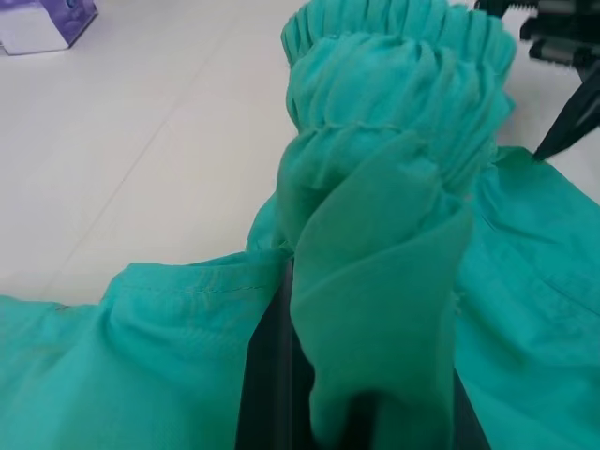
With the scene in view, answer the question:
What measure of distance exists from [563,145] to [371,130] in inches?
8.50

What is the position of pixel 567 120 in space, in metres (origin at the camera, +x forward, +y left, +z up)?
(0.208, -0.152, 0.061)

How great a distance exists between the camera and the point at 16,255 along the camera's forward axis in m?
0.266

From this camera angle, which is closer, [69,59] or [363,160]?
[363,160]

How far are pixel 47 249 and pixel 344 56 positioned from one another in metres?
0.280

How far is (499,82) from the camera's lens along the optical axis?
0.071 metres

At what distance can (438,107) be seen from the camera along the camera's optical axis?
64 mm

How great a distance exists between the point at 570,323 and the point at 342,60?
6.38 inches

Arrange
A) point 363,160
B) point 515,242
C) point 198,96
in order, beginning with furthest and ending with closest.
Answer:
point 198,96 → point 515,242 → point 363,160

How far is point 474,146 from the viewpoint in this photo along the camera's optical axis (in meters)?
0.067

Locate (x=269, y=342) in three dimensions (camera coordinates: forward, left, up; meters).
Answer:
(0.068, 0.006, -0.021)

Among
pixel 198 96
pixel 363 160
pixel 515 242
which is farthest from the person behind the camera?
pixel 198 96

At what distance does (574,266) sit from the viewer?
180mm

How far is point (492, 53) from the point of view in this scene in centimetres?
7.0

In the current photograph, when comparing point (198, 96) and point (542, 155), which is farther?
point (198, 96)

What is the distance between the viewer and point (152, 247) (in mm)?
254

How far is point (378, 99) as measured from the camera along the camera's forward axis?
0.063 metres

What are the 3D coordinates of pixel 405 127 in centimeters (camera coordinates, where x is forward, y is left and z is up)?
(6.2, -1.8, 1.7)

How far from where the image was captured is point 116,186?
30.1 cm

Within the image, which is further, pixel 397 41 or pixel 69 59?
pixel 69 59

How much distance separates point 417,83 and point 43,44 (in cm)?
60.8

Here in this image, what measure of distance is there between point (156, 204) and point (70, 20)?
40.8 centimetres

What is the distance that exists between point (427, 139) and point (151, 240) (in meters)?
0.233
